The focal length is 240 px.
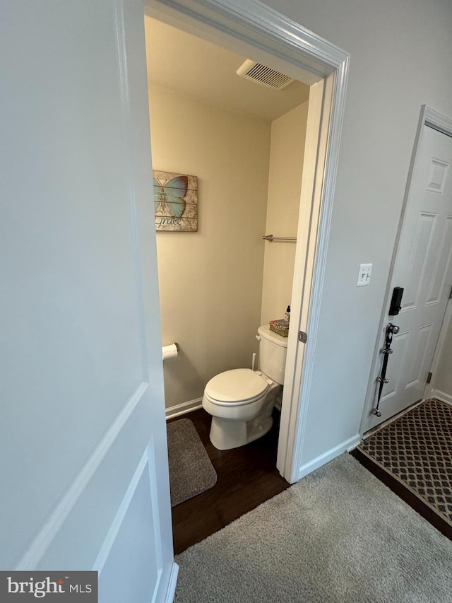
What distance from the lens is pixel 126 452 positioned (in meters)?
0.54

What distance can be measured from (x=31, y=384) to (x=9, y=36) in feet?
1.28

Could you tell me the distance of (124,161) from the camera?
52 centimetres

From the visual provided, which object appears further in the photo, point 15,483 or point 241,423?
point 241,423

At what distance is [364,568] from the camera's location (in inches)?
40.6

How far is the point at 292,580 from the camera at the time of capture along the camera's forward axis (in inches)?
39.1

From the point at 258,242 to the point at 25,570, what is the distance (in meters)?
1.99

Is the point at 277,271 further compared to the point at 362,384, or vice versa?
the point at 277,271

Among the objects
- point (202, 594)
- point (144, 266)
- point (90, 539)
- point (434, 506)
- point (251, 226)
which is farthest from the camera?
point (251, 226)

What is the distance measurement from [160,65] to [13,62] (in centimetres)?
142

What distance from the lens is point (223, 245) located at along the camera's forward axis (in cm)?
188

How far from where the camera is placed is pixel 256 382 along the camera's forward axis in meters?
1.66

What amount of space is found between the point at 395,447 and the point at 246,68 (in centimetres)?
247

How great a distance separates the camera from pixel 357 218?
43.9 inches

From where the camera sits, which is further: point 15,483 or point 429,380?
point 429,380

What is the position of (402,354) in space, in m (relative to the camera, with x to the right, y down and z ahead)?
(1.28, 0.38, 1.72)

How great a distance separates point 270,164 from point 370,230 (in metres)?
1.09

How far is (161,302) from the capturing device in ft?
5.73

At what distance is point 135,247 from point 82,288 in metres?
0.21

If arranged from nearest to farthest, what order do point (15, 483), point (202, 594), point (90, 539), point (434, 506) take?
point (15, 483), point (90, 539), point (202, 594), point (434, 506)

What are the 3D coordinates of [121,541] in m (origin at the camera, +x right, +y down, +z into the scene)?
(-0.23, 0.54, 0.53)

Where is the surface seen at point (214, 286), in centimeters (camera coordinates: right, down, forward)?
(-9, -12, 192)

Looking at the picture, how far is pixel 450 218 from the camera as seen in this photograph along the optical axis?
1.57m
